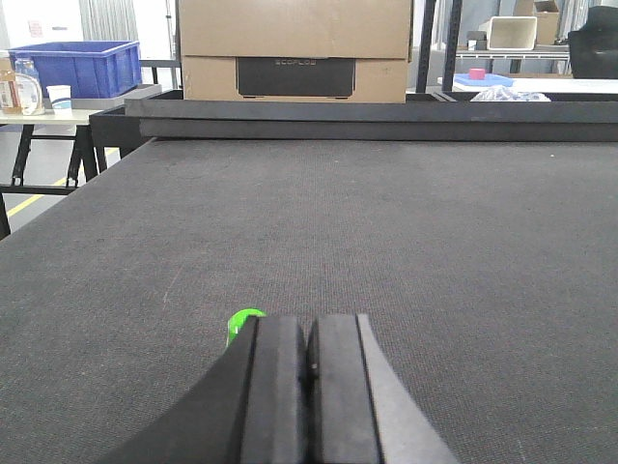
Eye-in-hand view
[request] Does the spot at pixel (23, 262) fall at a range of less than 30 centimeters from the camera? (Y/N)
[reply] N
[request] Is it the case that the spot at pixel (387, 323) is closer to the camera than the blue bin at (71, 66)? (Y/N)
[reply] Y
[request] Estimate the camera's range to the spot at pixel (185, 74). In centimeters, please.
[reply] 101.1 centimeters
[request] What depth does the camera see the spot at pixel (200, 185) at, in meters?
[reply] 0.723 meters
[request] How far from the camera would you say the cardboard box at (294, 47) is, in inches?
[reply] 38.6 inches
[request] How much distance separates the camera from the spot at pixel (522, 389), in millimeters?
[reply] 323 millimeters
